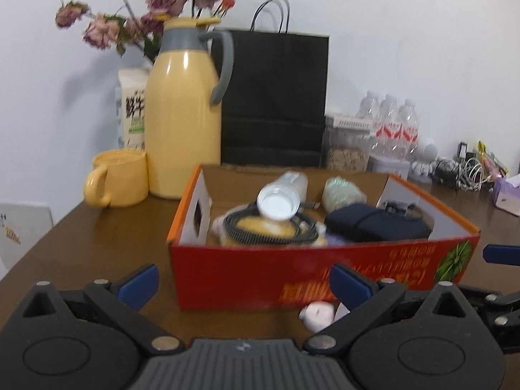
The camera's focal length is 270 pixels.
The gripper is over the white bottle at [408, 117] and must go to the grey handle. Which way across the image should it move, left or right?
1. right
2. left
2. left

If the image were flipped so that left becomes right, which side of the white bottle at [408, 117] would the grey handle be on, right or left?
1. right
2. left
1. right

Rotating the picture 90 degrees counterclockwise, which would sit farther right, the grey handle or the white cap at [279, 200]?
1. the grey handle
2. the white cap
2. the white cap

